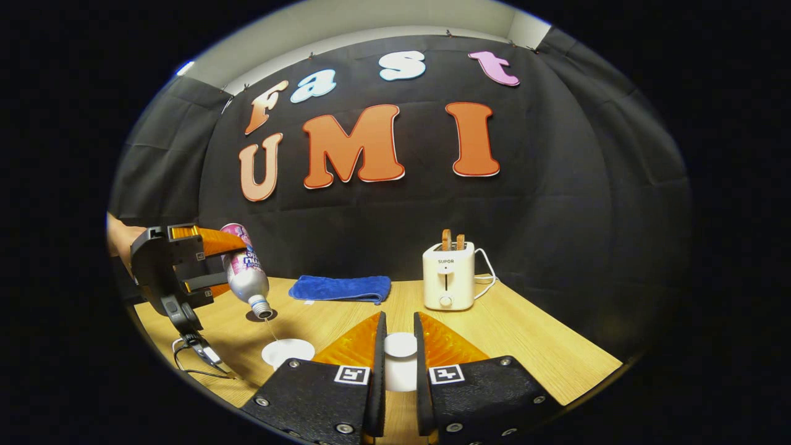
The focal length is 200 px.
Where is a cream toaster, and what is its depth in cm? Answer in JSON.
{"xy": [449, 275], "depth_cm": 41.1}
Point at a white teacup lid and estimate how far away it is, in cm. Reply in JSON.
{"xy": [400, 343], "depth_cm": 10.2}
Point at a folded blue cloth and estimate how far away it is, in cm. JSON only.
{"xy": [341, 288], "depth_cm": 60.4}
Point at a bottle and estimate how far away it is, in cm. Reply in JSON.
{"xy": [246, 272], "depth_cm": 21.5}
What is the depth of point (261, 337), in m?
0.299
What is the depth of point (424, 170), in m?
0.601
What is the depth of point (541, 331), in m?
0.241
